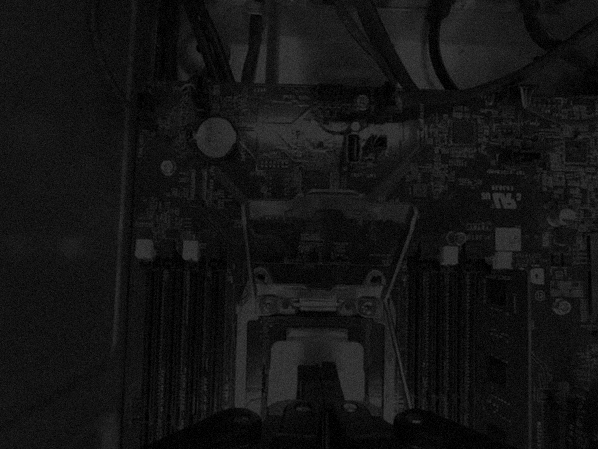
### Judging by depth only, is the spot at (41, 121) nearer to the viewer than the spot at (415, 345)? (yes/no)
Yes

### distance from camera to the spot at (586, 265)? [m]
0.182 meters

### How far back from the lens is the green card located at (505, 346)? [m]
0.158 meters

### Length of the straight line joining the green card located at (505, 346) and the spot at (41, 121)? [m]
0.195 meters

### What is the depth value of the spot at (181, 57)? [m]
0.201 meters

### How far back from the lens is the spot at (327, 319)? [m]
0.173 meters

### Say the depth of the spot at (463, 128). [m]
0.185 meters

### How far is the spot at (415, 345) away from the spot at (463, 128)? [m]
0.110 meters

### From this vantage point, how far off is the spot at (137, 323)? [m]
0.174 meters

